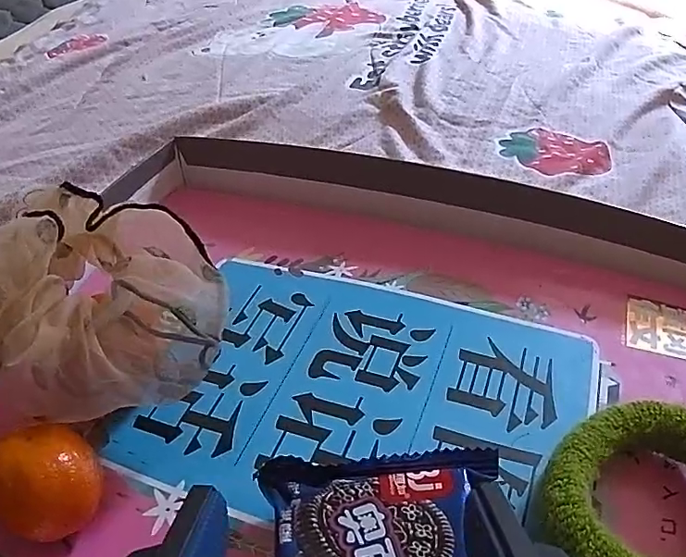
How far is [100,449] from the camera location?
0.592 feet

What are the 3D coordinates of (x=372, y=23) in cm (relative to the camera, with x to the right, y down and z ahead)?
(2.7, -24.3, 50.1)

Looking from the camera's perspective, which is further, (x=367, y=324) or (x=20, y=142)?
(x=20, y=142)

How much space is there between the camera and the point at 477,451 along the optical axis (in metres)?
0.150

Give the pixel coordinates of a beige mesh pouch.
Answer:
(88, 311)

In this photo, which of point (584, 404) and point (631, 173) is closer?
point (584, 404)

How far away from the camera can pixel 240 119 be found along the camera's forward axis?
0.365 metres

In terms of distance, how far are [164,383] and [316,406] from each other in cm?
5.4

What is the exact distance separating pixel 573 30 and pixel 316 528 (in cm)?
54.1

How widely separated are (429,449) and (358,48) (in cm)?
37.3

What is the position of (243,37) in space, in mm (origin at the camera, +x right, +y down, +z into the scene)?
(-91, -225, 489)

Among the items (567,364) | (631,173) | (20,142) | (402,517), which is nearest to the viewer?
(402,517)

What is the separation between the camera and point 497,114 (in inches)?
14.49

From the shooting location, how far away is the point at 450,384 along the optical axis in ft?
0.649

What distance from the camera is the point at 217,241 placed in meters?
0.271

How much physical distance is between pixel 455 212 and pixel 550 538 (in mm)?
164

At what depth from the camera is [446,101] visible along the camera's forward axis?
1.244ft

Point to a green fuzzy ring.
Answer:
[653, 496]

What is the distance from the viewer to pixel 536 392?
19.3cm
